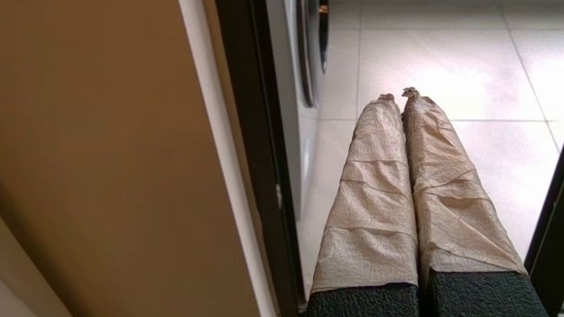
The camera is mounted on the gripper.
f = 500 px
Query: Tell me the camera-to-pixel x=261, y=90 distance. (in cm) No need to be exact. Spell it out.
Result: Sixty-one centimetres.
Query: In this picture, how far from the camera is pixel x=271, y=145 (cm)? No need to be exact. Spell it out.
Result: Sixty-eight centimetres.
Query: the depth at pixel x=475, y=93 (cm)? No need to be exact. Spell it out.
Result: One hundred sixty-one centimetres.
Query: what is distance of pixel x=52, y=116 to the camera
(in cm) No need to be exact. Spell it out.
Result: Fifty-seven centimetres.
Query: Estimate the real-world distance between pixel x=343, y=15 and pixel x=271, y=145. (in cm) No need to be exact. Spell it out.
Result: One hundred fifty-four centimetres.
